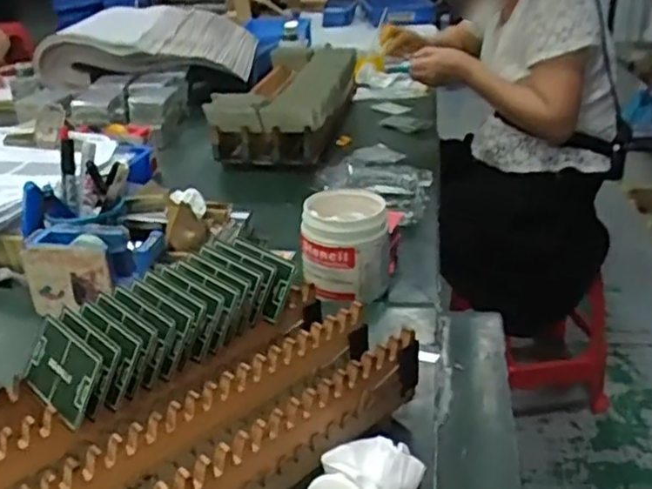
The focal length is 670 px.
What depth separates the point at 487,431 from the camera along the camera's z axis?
21.52 inches

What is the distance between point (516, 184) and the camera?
4.747ft

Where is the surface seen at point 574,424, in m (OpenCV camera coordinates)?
(0.597, 0.433, 1.605)

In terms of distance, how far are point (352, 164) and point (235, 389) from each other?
0.613 metres

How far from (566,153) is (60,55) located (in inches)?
40.78

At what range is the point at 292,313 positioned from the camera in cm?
56.6

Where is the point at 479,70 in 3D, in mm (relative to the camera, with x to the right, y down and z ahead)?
(291, -331, 1271)

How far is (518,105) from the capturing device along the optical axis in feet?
4.769

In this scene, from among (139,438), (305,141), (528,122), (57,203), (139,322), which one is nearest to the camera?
(139,438)

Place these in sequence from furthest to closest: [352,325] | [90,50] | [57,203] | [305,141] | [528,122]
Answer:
[528,122], [90,50], [305,141], [57,203], [352,325]

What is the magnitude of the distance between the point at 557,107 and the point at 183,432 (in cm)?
123.7

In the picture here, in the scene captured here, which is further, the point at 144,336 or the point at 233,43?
the point at 233,43

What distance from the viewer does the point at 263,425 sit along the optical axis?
0.420 metres

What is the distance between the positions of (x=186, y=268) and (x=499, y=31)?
1.132 m

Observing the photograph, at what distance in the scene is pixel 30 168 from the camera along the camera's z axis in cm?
93.6

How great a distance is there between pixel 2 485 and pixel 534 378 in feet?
4.408

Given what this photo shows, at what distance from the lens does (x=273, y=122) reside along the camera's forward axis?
105.4 cm

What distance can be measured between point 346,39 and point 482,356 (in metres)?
1.545

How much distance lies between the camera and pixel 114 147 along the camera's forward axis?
983mm

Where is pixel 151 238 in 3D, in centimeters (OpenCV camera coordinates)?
(-16.9, -0.5, 66.1)

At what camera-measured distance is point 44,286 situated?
66.8 centimetres

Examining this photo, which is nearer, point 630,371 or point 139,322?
point 139,322

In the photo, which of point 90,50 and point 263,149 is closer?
point 263,149
